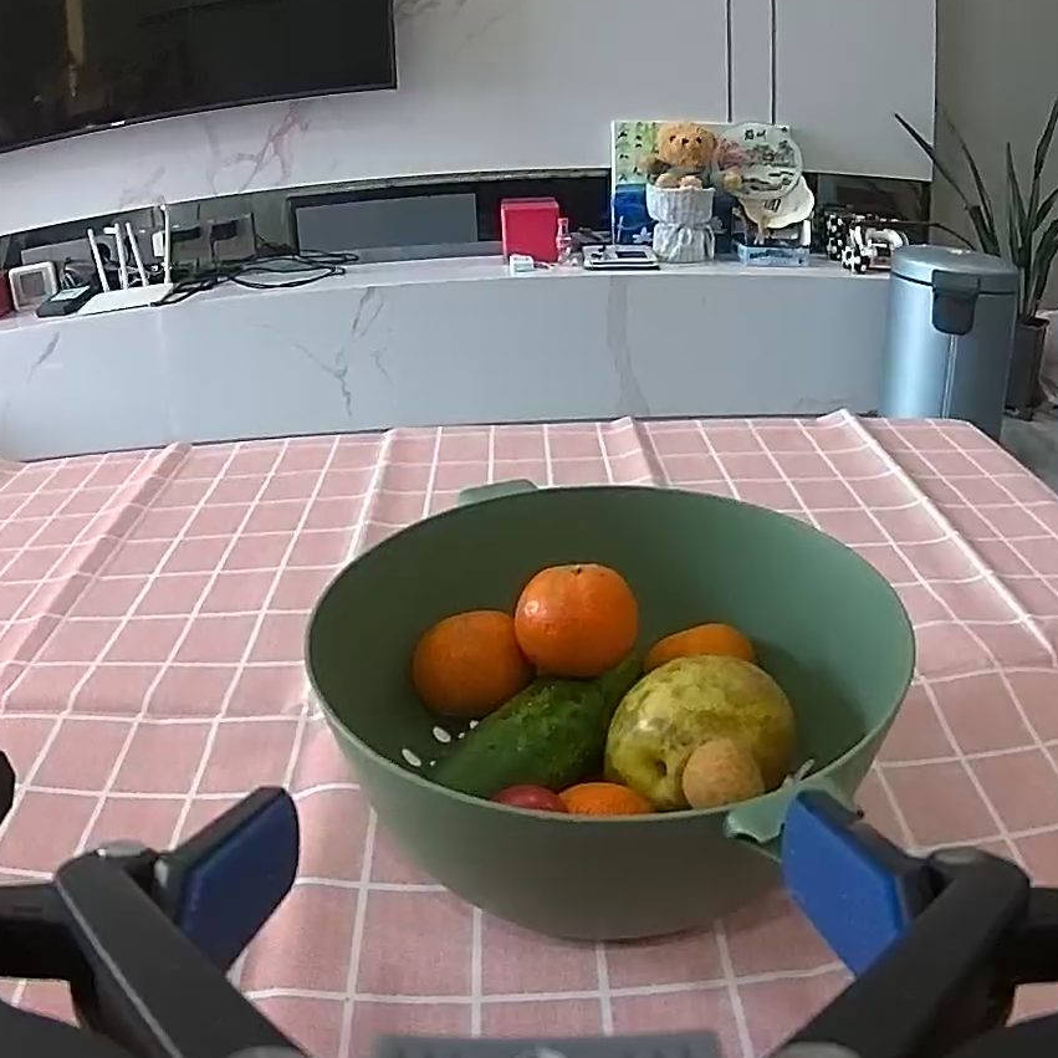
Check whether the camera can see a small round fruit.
Yes.
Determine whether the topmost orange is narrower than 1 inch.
No.
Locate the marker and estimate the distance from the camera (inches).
I can't tell, because I don't see any marker.
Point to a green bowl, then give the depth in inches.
<858, 640>, 12 inches
